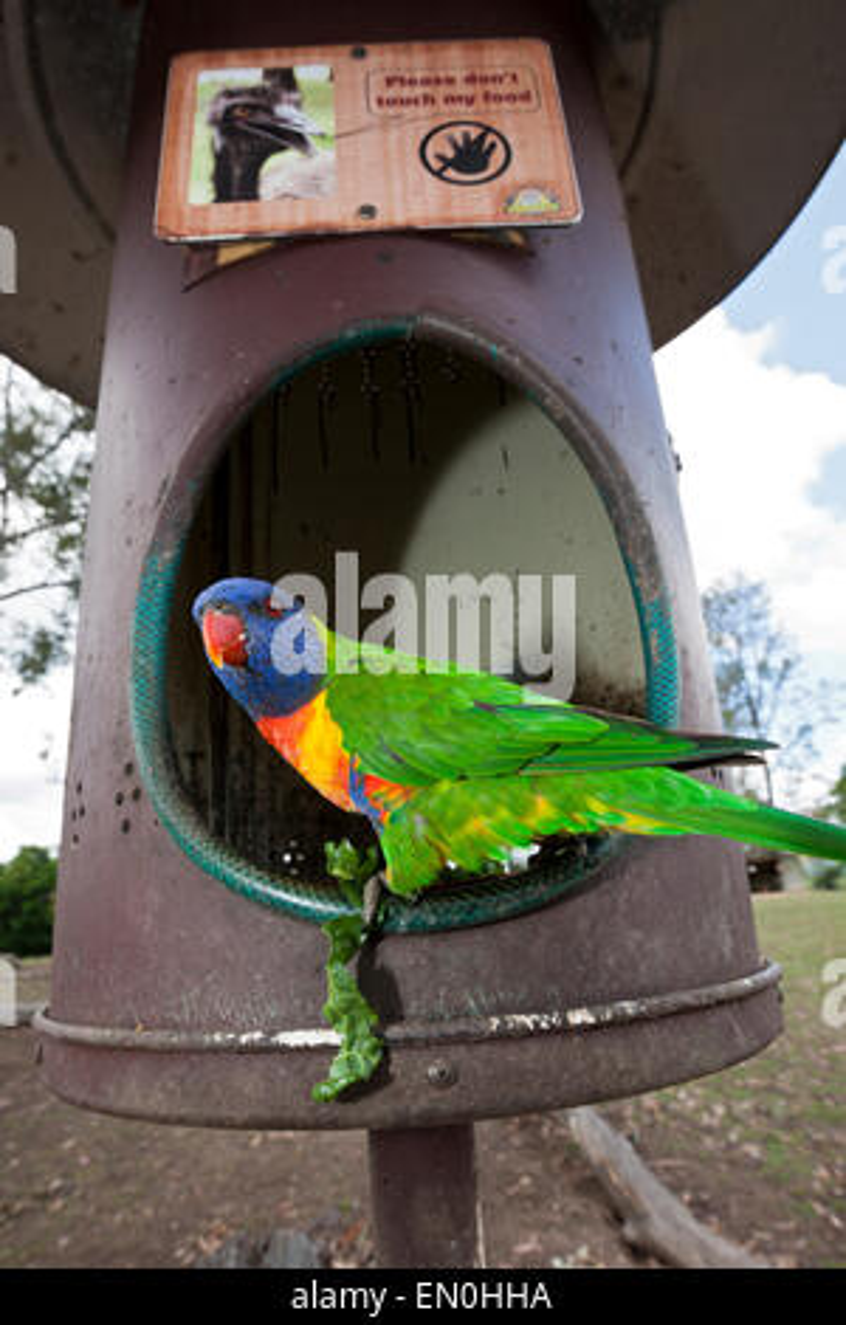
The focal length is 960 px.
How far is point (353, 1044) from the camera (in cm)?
34.5
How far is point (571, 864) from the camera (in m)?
0.38
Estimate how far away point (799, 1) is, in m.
0.55
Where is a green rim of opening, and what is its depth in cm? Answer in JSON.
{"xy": [328, 895], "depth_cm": 36.9}
